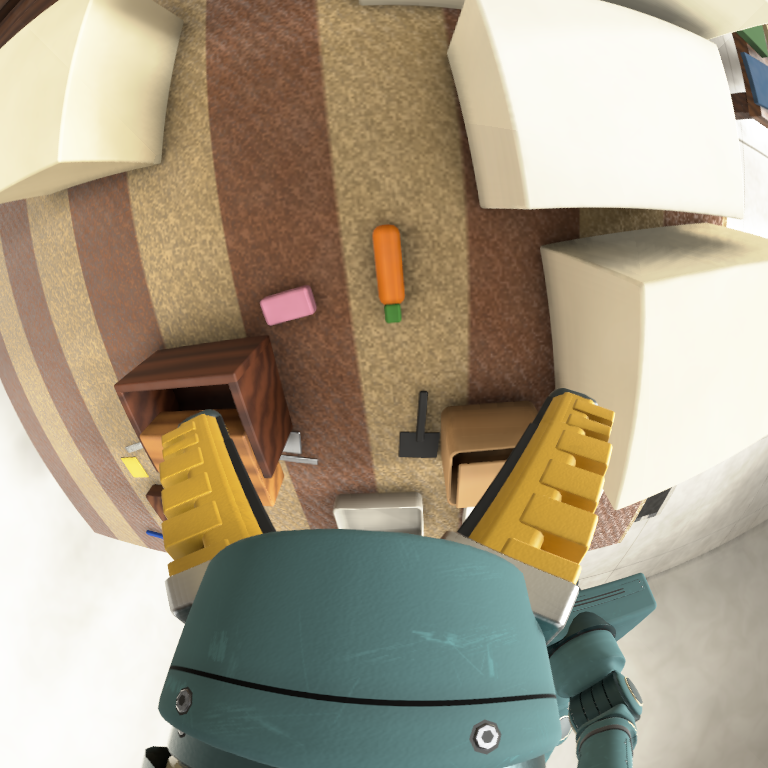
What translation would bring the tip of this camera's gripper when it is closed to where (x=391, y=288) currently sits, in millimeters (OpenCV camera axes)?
(8, -103, 174)

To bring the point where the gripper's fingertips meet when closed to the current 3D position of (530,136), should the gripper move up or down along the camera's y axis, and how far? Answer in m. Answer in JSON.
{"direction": "up", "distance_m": 0.159}

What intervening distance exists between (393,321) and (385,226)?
8.6 centimetres

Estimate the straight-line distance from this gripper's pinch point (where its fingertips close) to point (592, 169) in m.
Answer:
0.198

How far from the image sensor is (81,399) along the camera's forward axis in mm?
399

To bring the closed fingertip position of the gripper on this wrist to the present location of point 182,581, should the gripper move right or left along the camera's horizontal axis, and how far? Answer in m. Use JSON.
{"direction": "left", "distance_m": 0.038}

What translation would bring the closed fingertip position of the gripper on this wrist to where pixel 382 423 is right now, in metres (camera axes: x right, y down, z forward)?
(-0.001, 0.027, 0.272)

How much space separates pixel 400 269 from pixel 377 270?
0.020 meters

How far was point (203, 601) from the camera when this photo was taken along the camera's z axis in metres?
0.039

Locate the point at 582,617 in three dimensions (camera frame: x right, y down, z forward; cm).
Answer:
(37.7, 44.4, 45.6)

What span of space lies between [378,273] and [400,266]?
0.067 feet

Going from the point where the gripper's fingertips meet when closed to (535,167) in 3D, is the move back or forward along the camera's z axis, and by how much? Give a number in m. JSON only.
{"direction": "forward", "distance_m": 0.036}

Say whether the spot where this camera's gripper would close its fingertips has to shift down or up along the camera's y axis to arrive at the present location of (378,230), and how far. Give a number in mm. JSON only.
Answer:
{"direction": "up", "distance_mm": 149}

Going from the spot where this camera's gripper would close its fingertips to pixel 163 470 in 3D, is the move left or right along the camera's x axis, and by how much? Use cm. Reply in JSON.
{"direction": "left", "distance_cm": 6.3}

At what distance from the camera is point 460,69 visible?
0.182 meters

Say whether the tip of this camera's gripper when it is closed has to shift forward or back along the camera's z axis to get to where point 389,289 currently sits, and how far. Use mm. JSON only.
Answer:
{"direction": "forward", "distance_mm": 174}

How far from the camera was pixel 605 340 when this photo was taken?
20.7 centimetres

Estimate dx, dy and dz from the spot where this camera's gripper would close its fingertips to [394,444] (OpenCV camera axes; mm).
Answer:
(14, 54, 287)

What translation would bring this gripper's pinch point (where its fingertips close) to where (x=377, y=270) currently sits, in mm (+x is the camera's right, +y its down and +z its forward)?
(-5, -119, 170)

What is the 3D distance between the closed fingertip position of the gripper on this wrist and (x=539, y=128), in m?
0.189
